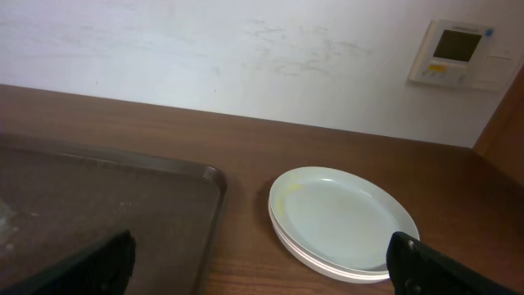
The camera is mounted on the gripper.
I want to know the distance between the gripper fingertips and the small black tray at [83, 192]. No need to be exact.
Distance is 328 mm.

